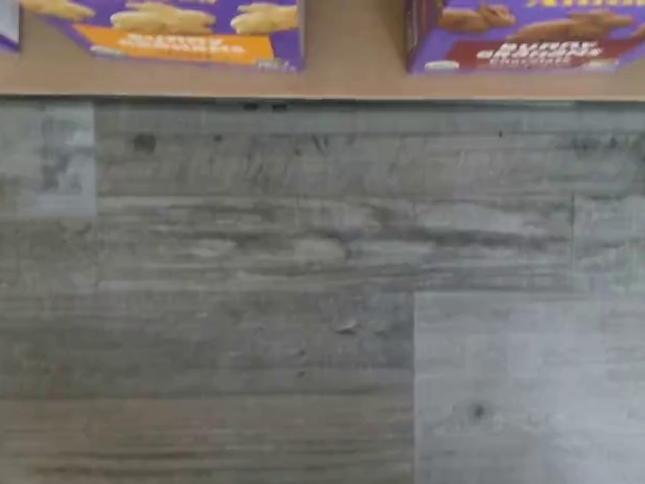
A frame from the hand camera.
Question: Please verify whether the lens is less than 100 centimetres from point 500,458.
Answer: Yes.

Question: is point 529,306 nearer to camera compared to point 298,41
Answer: No.

Question: Compute the depth of point 609,115 in camera coordinates. Answer in centimeters. Roughly is fine. Leave out the unit.
Answer: 50

Question: how far away is point 201,219 from point 500,458
Answer in centimeters. Roughly is fine. Leave out the unit.
Answer: 31

Question: I'd like to know the distance between point 529,306 and point 298,41. Answer in centimeters. Roughly is fine. Leave out the unit.
Answer: 28

Question: Compare point 369,64 with point 509,259: which one is closer to the camera?
Answer: point 369,64

Question: Along the viewing direction, how far away is point 201,219 in centimeters? Roughly is fine. Leave out the unit.
Answer: 50

